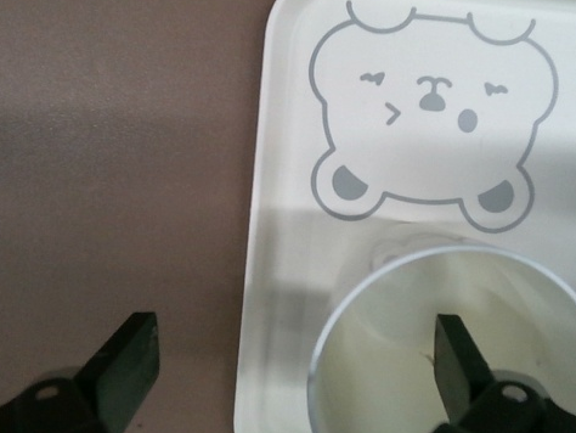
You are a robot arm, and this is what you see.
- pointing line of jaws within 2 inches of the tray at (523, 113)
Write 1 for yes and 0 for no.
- 0
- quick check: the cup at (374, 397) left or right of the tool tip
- right
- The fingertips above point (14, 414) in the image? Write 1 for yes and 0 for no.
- 1.
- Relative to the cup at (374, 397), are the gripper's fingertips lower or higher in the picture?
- In the picture, the gripper's fingertips appear higher than the cup at (374, 397).
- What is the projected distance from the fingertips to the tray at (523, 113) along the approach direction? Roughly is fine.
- 0.04 metres or so.
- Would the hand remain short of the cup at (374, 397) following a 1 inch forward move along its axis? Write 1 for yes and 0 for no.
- 0
